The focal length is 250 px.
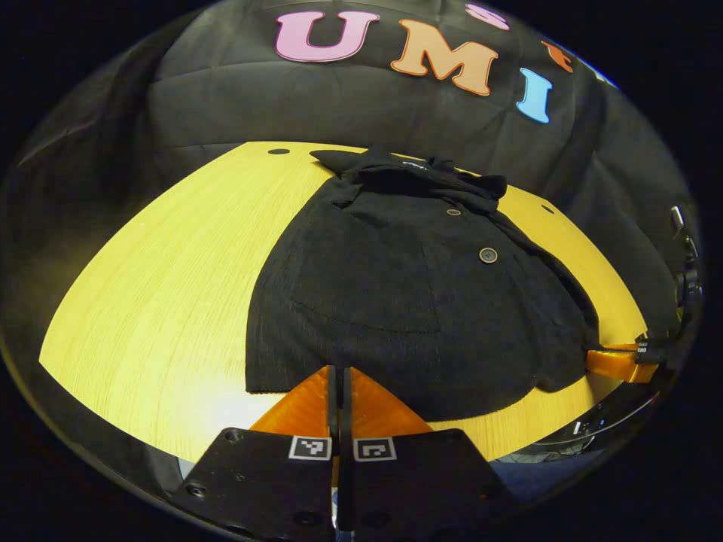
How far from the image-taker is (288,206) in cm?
27.0

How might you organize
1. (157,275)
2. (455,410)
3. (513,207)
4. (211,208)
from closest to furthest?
(455,410)
(157,275)
(211,208)
(513,207)

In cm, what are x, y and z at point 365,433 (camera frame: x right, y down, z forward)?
(0.3, 7.2, 7.3)

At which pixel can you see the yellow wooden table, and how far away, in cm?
(163, 301), 14.0 cm

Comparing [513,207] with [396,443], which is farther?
[513,207]

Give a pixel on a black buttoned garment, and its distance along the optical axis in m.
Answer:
[404, 301], 0.179 m

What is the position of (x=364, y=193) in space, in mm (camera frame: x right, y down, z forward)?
(5, -123, 314)

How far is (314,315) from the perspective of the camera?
0.511 feet

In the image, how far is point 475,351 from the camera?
152 millimetres

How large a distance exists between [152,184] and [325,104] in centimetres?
61.5

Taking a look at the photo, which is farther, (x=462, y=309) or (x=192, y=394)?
(x=462, y=309)

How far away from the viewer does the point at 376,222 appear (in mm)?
260

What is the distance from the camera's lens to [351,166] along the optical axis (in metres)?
0.334

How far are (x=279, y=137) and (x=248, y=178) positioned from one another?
1.209 feet

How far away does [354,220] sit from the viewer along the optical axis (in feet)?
0.834

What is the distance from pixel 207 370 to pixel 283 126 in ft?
2.336

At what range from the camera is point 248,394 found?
0.111 meters

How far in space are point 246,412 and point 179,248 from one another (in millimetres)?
188

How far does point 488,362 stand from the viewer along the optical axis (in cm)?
14.5
